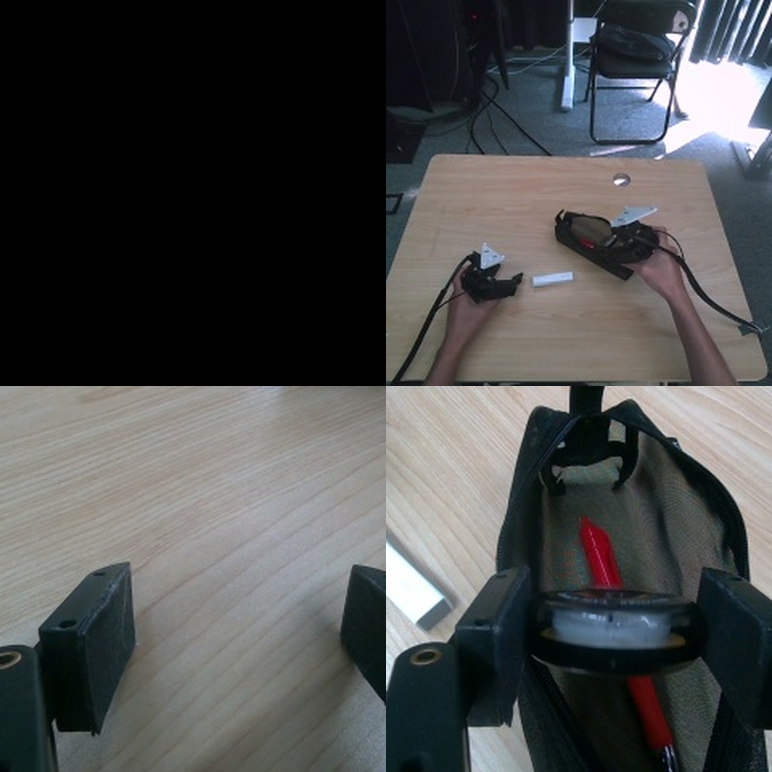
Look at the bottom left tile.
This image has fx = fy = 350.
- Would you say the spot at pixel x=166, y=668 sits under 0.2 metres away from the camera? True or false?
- true
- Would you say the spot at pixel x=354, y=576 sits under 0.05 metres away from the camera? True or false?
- false
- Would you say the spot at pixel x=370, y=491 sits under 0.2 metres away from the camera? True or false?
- true
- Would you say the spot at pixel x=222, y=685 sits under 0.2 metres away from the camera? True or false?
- true
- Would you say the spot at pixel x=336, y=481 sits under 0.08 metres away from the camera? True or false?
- false
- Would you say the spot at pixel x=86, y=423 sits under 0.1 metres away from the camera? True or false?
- false
